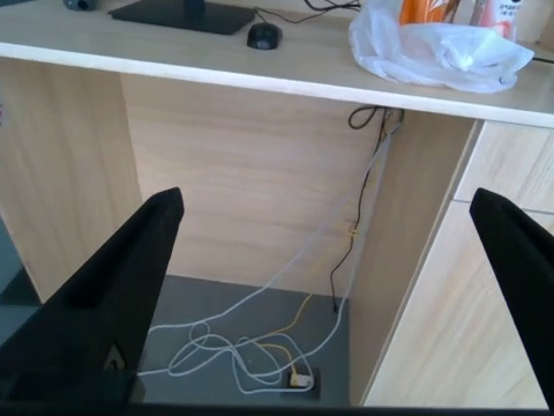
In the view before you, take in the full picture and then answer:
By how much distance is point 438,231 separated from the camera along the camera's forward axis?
1.937 ft

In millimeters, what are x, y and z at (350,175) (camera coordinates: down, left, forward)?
(-89, -201, 1015)

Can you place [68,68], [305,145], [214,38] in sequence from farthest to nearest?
[305,145] → [68,68] → [214,38]

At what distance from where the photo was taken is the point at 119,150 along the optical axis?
1.010 m

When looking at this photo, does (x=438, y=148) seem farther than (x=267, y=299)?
No

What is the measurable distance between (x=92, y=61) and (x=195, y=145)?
1.690 feet

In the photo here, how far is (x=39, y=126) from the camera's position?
0.743 m

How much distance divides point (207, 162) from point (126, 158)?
21.6 cm

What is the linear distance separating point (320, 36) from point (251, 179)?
0.488m

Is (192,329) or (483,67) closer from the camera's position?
(483,67)

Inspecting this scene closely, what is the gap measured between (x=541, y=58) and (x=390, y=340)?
64.0cm

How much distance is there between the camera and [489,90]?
0.492m

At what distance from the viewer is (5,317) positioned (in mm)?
1224

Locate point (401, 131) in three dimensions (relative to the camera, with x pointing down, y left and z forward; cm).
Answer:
(-17.6, -28.6, 84.5)

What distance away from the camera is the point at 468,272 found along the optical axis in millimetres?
635

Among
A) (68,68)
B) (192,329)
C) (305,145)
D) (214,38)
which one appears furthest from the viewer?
(192,329)

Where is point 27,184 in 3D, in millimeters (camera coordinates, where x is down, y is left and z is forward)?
(-45, 475, 738)

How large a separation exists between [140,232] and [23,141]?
755 mm

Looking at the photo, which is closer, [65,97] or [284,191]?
[65,97]

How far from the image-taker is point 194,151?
3.421 feet

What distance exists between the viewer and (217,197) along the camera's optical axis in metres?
1.125

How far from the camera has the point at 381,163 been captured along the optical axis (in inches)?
38.36

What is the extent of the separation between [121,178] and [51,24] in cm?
48.5
